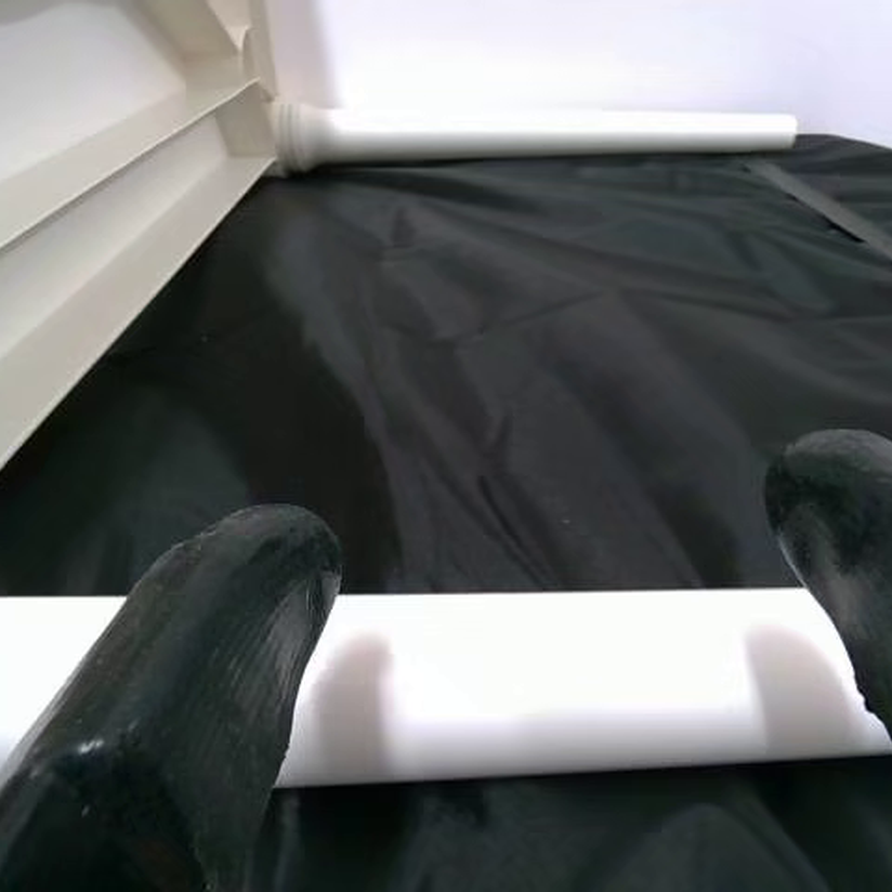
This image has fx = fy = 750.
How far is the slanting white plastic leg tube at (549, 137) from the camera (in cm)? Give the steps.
True size ≈ 38.3 cm
Endpoints: (279, 137), (794, 137)
Size in the image = 794 − 279 = 515 px
Distance = focal length × true size / size in the image = 750 × 38.3 / 515 = 55.8 cm
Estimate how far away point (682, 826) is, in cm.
14.2
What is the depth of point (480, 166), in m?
0.557
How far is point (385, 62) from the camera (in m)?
0.519
